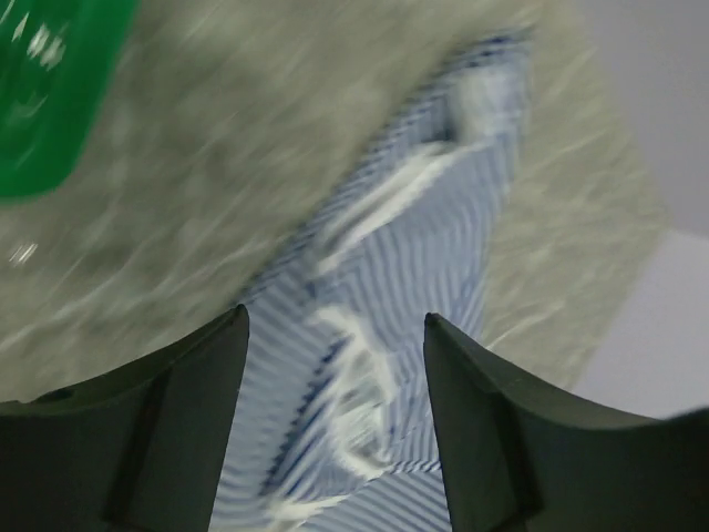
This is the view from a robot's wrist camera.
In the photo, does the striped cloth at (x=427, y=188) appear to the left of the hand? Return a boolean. false
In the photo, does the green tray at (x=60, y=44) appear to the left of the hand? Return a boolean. true
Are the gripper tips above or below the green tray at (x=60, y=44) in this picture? In the picture, the gripper tips are below the green tray at (x=60, y=44).
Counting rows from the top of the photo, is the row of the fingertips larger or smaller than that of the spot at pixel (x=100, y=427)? The row number is smaller for the fingertips.
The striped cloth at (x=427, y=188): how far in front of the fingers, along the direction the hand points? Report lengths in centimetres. It's 14.9 centimetres.
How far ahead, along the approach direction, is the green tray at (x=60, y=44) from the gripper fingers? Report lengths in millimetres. Estimated 26 millimetres.
